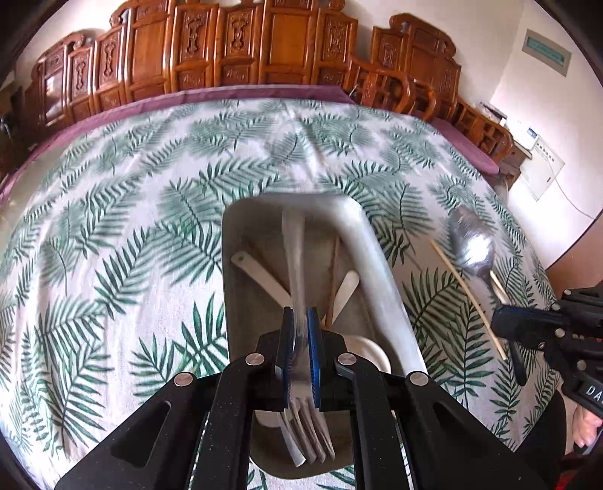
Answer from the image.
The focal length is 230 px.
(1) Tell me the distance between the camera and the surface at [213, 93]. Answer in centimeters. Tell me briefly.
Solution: Its depth is about 77.0 cm.
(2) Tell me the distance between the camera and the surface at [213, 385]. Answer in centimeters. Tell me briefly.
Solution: Its depth is about 7.2 cm.
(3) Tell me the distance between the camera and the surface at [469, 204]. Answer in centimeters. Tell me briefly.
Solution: Its depth is about 35.8 cm.
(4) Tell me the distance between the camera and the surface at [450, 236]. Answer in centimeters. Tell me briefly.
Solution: Its depth is about 28.8 cm.
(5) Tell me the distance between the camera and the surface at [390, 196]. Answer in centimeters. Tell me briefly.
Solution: Its depth is about 31.2 cm.
